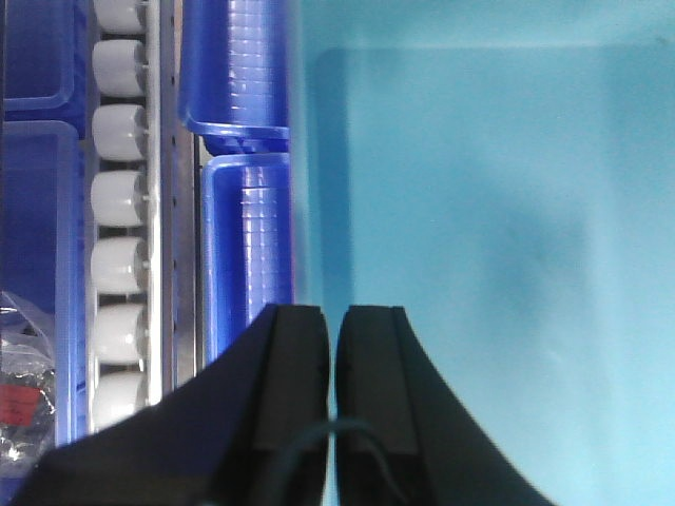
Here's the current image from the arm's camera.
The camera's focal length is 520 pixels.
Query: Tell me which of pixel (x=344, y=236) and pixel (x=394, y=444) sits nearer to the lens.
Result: pixel (x=394, y=444)
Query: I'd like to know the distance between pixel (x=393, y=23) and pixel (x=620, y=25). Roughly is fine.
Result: 101 millimetres
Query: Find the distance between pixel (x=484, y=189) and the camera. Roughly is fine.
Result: 233 millimetres
